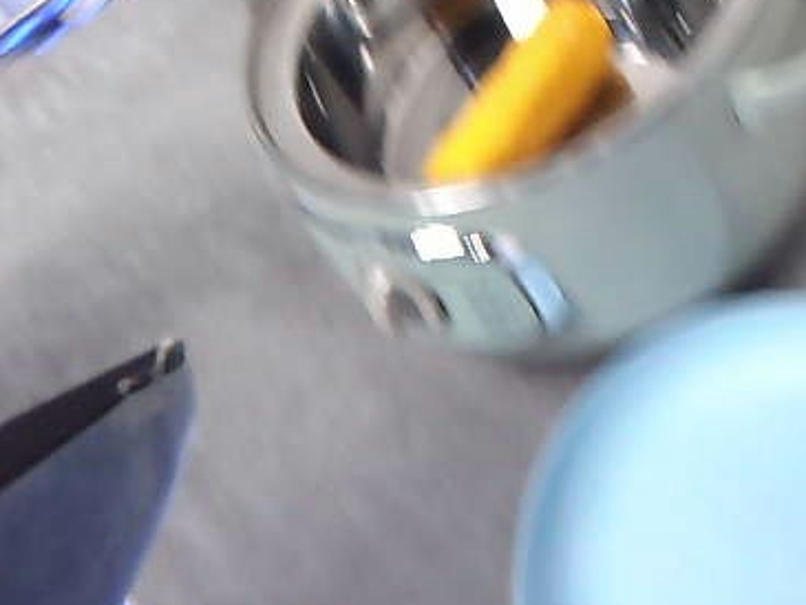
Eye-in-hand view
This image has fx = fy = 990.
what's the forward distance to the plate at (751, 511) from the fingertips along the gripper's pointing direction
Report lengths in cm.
approx. 19.1 centimeters
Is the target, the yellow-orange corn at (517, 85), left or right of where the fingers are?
left
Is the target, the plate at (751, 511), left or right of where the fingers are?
right
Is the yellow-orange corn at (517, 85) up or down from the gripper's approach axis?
down
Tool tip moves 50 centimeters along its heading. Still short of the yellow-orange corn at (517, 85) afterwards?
no
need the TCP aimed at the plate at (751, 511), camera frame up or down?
down
